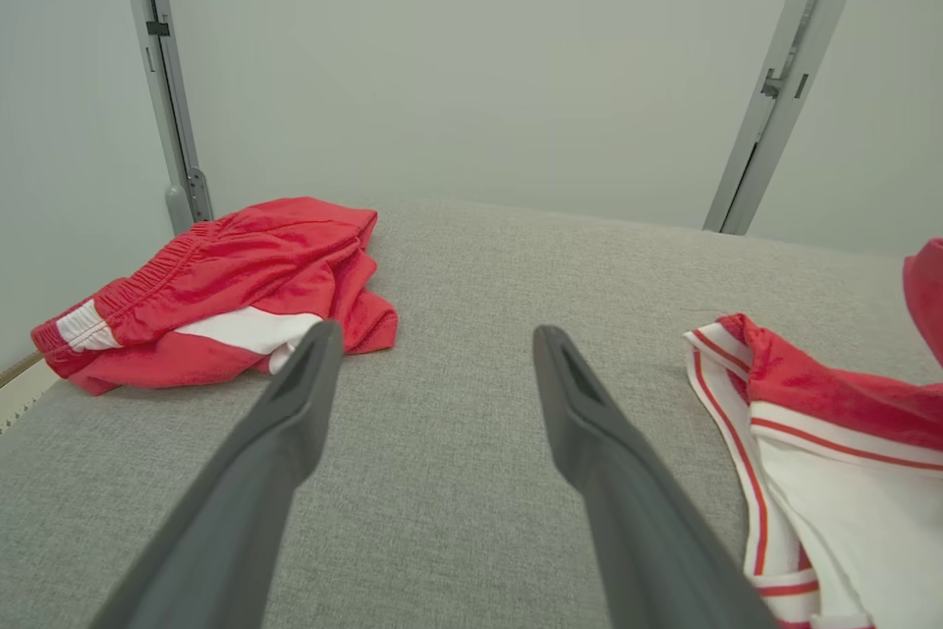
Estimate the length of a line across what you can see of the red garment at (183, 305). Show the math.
Real size: about 21.3 cm
Endpoints: (33, 339), (375, 264)
Apparent size = sqrt((375 - 33)^2 + (339 - 264)^2) = 350 px
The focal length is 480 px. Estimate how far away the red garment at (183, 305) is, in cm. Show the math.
Distance = focal length * real size / apparent size = 480 * 21.3 / 350 = 29.2 cm
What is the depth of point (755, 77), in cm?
71.1
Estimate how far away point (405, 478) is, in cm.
23.2
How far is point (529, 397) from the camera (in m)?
0.273
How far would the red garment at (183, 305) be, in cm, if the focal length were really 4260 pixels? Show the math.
Distance = focal length * real size / apparent size = 4260 * 21.3 / 350 = 259.3 cm
